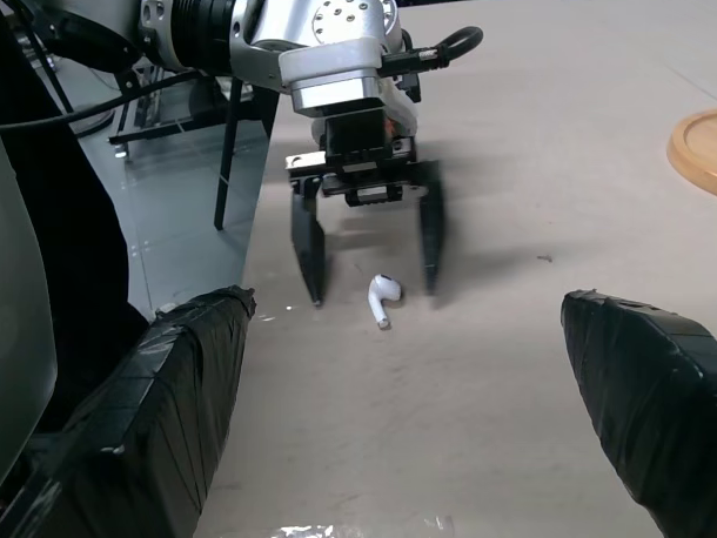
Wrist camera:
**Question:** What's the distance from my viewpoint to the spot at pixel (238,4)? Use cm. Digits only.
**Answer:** 25.8

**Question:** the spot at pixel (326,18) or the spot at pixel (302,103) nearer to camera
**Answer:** spot at pixel (302,103)

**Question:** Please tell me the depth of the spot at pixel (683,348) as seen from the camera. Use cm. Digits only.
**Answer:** 6.6

